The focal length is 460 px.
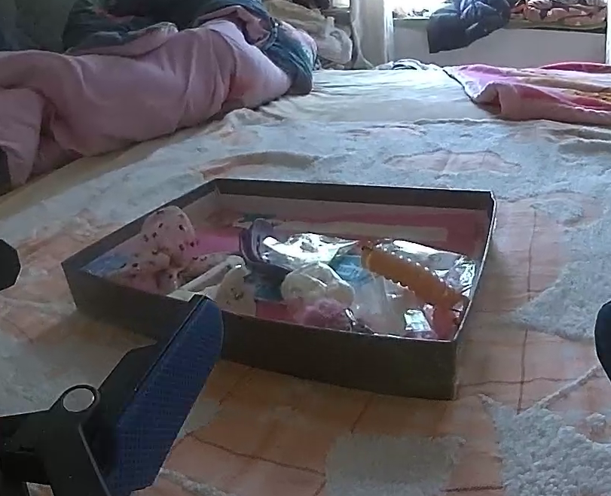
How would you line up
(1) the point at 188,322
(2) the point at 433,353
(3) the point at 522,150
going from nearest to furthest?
(1) the point at 188,322
(2) the point at 433,353
(3) the point at 522,150

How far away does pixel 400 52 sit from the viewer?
8.822ft

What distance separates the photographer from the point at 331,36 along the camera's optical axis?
225.2 centimetres

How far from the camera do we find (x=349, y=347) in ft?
0.758

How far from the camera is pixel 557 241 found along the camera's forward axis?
36.2 cm

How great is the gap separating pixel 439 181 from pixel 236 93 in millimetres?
650

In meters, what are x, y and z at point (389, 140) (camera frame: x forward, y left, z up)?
(0.714, -0.132, 0.171)

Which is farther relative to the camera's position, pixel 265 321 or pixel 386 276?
pixel 386 276

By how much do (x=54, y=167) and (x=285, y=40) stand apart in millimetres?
831

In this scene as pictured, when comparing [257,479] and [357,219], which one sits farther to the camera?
[357,219]

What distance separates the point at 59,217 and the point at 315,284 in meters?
0.421

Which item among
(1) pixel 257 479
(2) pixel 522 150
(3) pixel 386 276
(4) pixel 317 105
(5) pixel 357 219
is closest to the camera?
(1) pixel 257 479

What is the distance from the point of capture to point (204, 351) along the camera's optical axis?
10.9cm

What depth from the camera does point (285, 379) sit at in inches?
10.18

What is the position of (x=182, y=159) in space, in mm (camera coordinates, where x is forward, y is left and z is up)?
(720, 201, 135)

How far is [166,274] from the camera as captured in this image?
1.120ft

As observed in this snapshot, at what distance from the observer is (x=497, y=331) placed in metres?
0.272

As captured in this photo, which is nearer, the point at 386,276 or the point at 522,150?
the point at 386,276

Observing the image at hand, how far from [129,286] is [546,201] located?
41.1 cm

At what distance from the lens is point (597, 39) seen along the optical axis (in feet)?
7.278

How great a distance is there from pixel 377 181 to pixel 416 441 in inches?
15.72

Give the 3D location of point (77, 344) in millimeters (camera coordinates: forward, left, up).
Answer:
(302, 166, -73)

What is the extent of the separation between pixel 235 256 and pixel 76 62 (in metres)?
0.664
